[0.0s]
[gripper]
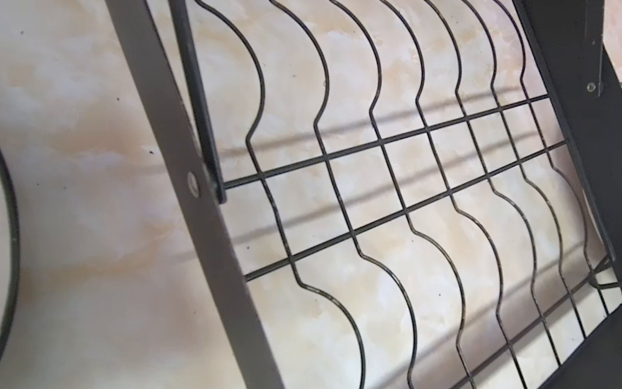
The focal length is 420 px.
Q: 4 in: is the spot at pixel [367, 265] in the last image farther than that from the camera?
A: yes
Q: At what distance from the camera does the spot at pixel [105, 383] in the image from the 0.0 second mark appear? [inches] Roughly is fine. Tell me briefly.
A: Roughly 7 in.
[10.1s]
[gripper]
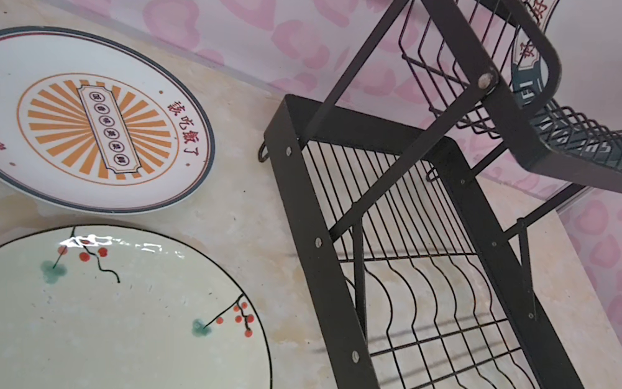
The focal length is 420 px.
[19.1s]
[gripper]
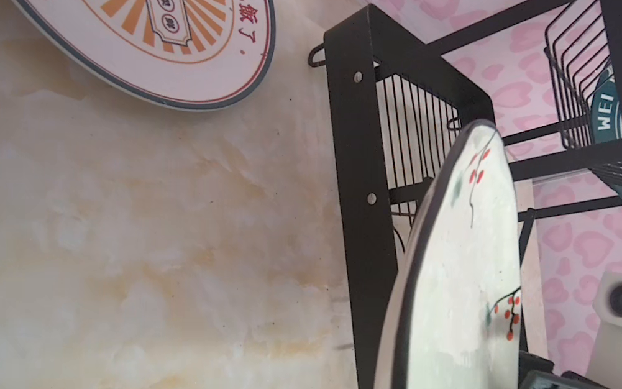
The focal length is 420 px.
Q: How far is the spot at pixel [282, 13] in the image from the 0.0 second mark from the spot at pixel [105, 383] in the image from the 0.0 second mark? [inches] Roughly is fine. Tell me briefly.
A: Around 7 in.
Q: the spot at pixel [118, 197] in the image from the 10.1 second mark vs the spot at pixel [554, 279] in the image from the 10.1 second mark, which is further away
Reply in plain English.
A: Farther: the spot at pixel [554, 279] in the image from the 10.1 second mark
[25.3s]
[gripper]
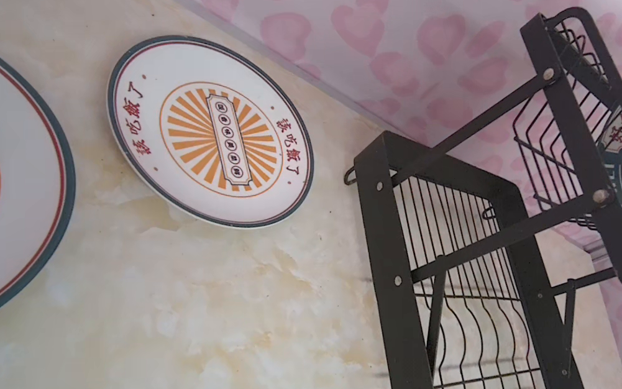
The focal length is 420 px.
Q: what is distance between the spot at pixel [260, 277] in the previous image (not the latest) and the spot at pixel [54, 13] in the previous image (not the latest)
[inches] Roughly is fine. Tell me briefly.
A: Just about 7 in.
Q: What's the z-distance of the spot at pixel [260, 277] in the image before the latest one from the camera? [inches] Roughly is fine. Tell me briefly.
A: 12 in.
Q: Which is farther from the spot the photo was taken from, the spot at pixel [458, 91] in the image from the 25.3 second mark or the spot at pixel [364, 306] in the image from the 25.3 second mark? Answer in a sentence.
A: The spot at pixel [458, 91] in the image from the 25.3 second mark lies farther out.
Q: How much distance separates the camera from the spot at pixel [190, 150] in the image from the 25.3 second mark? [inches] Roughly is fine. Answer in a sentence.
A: I'd estimate 15 in.
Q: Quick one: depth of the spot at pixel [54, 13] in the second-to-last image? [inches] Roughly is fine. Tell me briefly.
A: Roughly 10 in.
